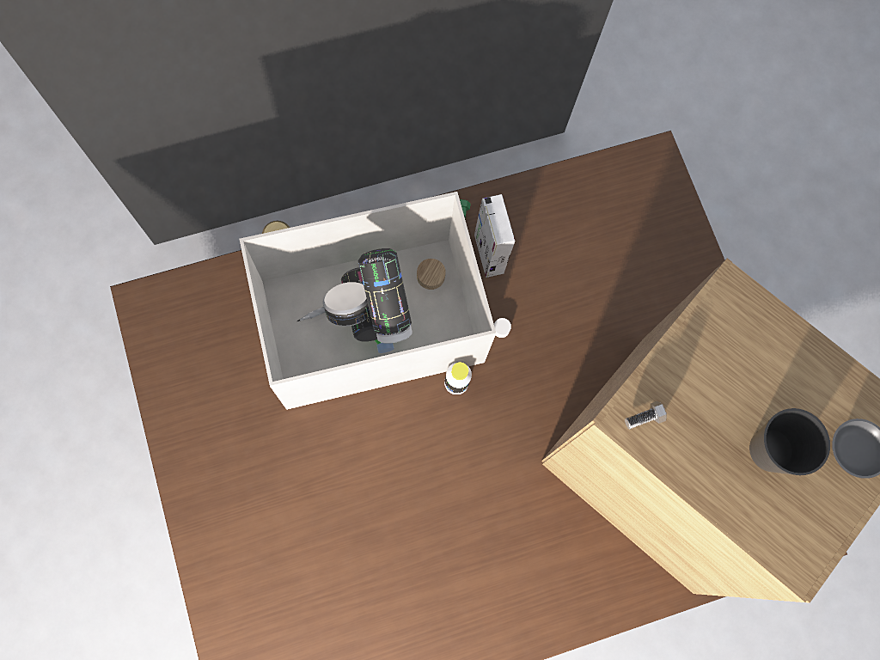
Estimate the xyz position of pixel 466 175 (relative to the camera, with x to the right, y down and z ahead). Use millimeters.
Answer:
(73, -431, 2513)

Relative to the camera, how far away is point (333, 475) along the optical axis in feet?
5.373

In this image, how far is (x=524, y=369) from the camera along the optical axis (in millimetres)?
1704

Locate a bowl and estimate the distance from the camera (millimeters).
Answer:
[858,448], 1215 millimeters

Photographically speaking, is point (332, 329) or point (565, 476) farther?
point (332, 329)

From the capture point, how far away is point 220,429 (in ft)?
5.416

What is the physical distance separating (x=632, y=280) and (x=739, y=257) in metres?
0.860

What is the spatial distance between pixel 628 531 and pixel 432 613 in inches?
14.72

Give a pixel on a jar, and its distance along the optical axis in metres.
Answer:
(386, 295), 1.488 metres

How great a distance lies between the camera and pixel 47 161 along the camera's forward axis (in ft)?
8.112

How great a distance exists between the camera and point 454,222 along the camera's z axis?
163.4 cm

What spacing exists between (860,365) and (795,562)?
0.953 ft

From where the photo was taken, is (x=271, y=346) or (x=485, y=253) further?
(x=485, y=253)

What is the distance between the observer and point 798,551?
118.0cm

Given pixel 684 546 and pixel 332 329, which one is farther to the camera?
pixel 332 329

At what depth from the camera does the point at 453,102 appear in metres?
2.184

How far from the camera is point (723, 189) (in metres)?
2.535

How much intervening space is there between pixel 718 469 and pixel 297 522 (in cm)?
76.6

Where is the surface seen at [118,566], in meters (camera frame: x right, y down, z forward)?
(-0.789, 0.581, 2.205)
